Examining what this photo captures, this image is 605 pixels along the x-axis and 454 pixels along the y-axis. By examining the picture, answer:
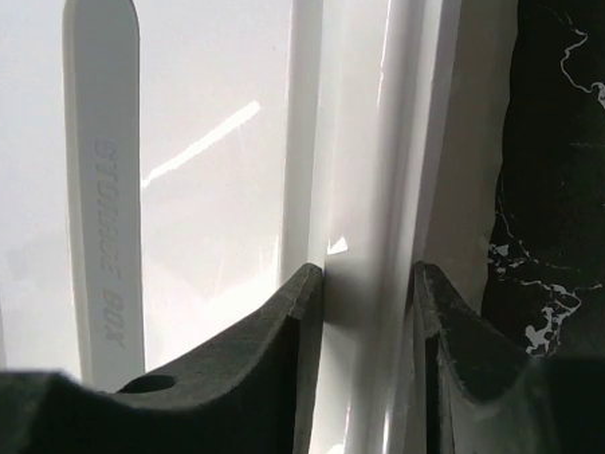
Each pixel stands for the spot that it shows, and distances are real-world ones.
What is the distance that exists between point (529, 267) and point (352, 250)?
0.159 meters

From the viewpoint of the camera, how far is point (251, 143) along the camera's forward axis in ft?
0.543

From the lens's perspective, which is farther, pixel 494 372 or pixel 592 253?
pixel 592 253

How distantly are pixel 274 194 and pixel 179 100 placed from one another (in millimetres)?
43

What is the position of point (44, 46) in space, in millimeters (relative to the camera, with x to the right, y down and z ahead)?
(-86, -62, 211)

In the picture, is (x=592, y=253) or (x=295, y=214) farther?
(x=592, y=253)

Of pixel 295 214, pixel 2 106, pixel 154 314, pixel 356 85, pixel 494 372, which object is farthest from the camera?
pixel 2 106

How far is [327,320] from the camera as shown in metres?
0.158

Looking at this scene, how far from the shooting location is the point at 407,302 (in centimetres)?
14.9

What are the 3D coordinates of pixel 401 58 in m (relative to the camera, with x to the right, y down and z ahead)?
(0.023, -0.040, 0.134)

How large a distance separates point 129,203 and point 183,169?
1.18 inches

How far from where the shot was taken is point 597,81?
0.773 ft

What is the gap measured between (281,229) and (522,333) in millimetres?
174

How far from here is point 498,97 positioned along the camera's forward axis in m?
0.255

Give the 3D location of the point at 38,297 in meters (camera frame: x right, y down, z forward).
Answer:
(-0.103, 0.028, 0.250)

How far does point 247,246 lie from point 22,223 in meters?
0.115

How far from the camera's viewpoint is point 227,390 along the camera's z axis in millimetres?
70

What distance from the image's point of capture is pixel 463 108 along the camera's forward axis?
0.234 m

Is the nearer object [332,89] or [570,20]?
[332,89]

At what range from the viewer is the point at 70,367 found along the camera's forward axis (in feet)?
0.813

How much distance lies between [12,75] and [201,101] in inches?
3.65

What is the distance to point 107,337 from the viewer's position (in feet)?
0.751

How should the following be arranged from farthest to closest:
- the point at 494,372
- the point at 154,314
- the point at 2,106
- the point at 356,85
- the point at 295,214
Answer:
the point at 2,106, the point at 154,314, the point at 295,214, the point at 356,85, the point at 494,372
